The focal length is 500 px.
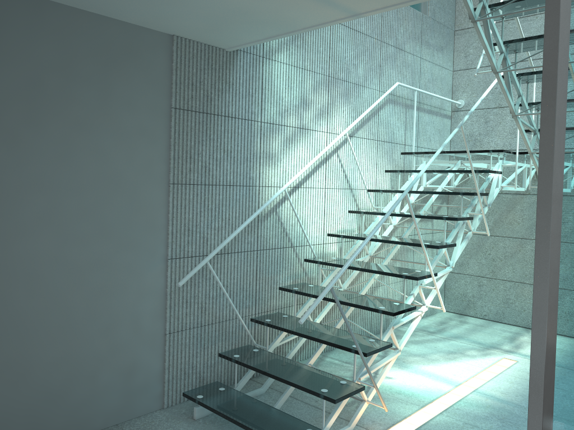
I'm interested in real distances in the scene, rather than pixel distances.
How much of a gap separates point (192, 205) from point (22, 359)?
1089 millimetres

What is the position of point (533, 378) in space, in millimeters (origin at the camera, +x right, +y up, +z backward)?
(496, -365, -1000)

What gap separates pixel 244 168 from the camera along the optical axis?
3.02 meters

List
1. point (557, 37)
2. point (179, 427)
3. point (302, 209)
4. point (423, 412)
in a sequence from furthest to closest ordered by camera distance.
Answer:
point (302, 209), point (423, 412), point (179, 427), point (557, 37)

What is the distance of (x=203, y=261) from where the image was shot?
2701 millimetres

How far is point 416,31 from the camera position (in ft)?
14.6

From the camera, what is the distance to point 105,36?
7.77 feet

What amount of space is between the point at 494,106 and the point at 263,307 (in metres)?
3.04

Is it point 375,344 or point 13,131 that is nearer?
point 13,131

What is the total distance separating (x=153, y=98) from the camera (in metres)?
2.57

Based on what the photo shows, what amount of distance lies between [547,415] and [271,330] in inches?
92.7

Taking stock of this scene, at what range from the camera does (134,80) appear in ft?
8.16

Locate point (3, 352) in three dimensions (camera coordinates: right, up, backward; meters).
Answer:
(-1.20, -0.65, -2.10)

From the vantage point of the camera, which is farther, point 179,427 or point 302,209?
point 302,209

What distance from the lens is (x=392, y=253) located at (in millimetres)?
3288

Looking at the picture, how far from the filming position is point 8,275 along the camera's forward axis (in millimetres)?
2100

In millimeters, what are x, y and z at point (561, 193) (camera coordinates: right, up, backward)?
(582, 9, -1051)

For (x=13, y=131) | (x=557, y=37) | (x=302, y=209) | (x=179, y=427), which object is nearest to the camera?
(x=557, y=37)

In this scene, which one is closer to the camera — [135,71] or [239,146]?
[135,71]

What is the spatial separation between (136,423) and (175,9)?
2022mm

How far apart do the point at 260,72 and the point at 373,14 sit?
3.38 ft

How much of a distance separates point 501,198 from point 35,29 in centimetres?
405

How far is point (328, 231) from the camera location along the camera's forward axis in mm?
3641
